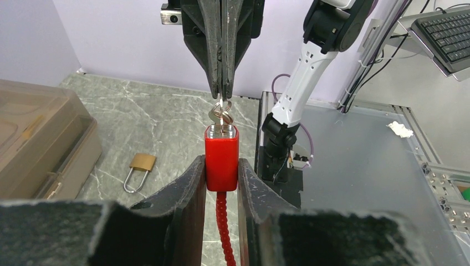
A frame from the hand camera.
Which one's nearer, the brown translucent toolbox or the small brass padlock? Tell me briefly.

It's the brown translucent toolbox.

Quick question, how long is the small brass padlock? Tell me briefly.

Maybe 0.11m.

